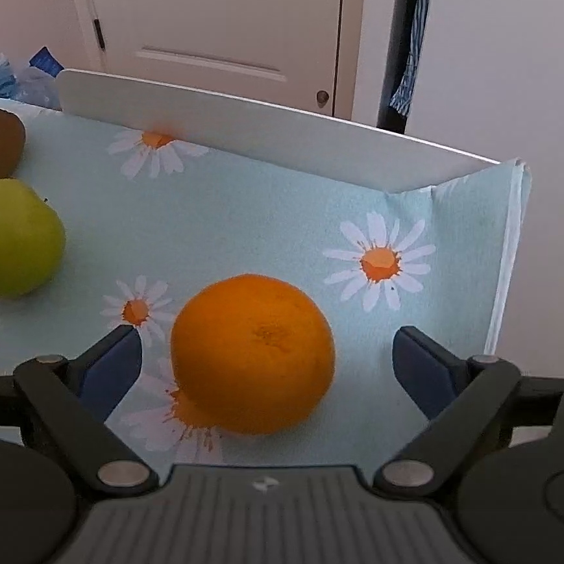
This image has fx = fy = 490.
(1) Should a planner that only sees the left half of the picture be able to grasp the smooth green fruit seen at [10, 239]?
a) no b) yes
Solution: b
(2) Suppose this picture is shown in an ordinary, unmirrored preview. Does the orange seen at [251, 345] appear on the left or right side of the smooth green fruit seen at [10, 239]?
a) left b) right
Solution: b
